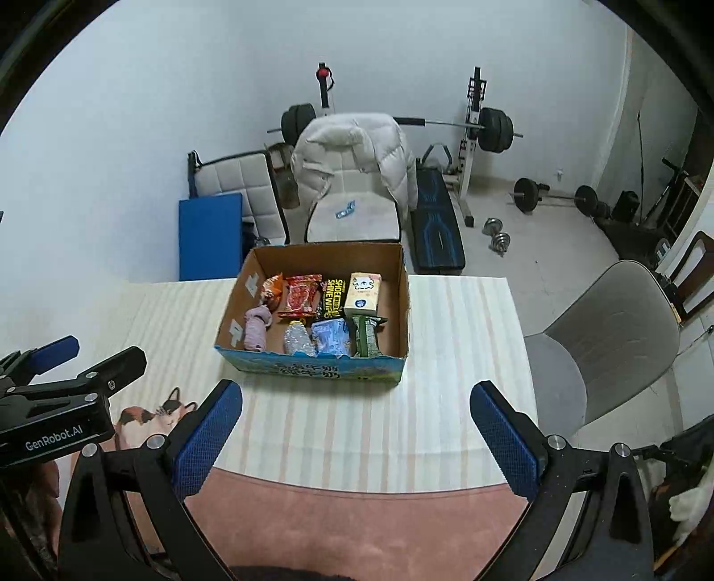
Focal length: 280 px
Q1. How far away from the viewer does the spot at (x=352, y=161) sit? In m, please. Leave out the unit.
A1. 1.227

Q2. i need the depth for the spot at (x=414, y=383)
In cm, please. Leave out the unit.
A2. 48.5

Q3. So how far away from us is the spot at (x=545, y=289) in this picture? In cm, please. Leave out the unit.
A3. 140.5

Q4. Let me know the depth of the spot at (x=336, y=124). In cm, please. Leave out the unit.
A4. 108.8

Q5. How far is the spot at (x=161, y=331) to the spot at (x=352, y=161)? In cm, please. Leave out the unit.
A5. 111.4

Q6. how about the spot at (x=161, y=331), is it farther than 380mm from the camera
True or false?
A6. true

